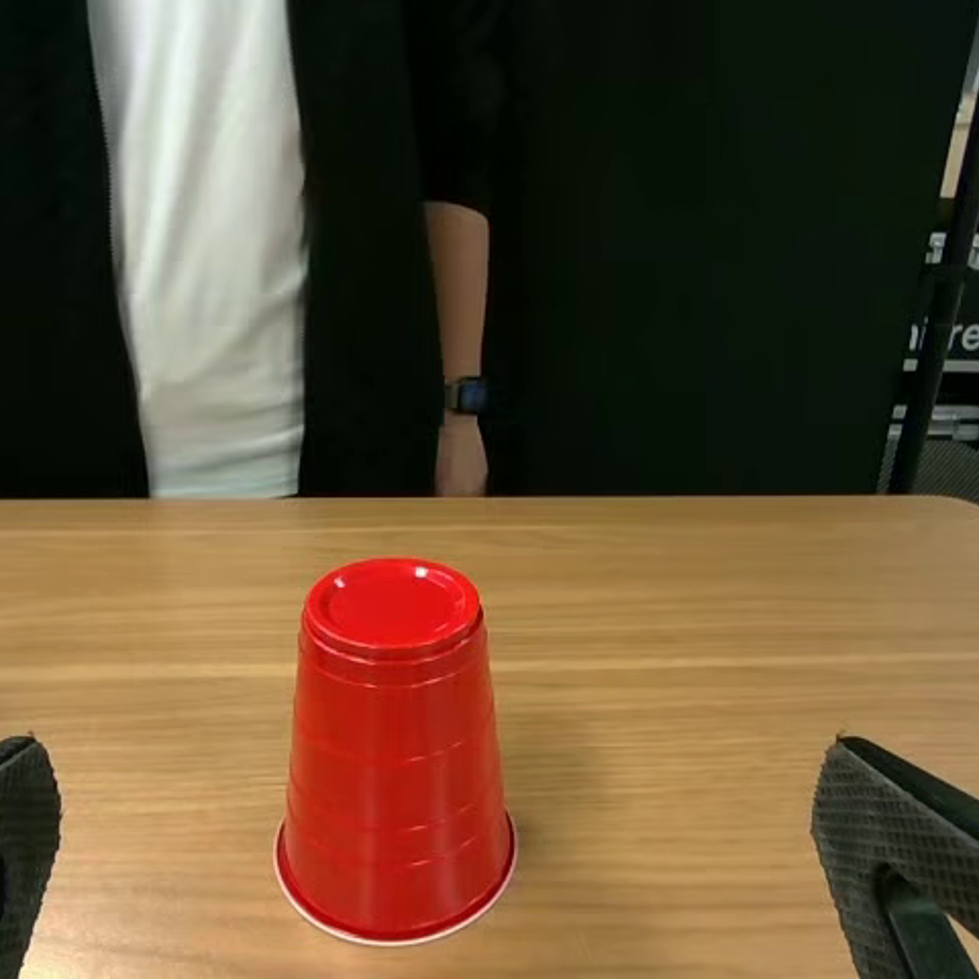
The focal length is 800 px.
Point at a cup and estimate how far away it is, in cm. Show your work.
Position in the image: (396, 841)
Edge pixels: (292, 751), (498, 751)
Size in pixels = 498 - 292 = 206 px
Physical size: about 7.5 cm
Distance = focal length * physical size / size in pixels = 800 * 7.5 / 206 = 29.1 cm
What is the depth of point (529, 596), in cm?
50.3
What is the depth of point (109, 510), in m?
0.622
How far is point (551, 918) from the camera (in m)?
0.290
